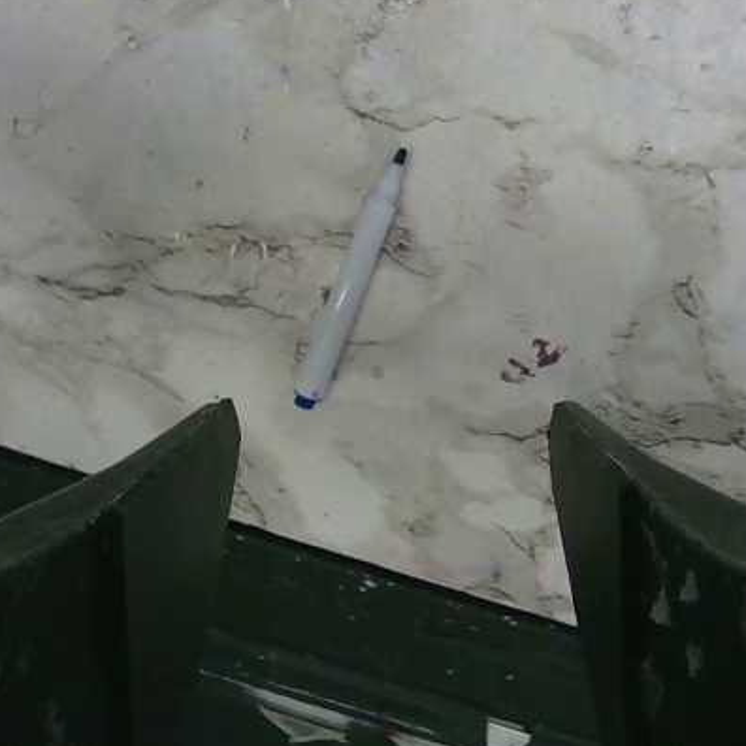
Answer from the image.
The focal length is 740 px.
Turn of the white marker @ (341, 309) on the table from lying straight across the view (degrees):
68 deg
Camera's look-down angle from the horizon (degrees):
68 deg
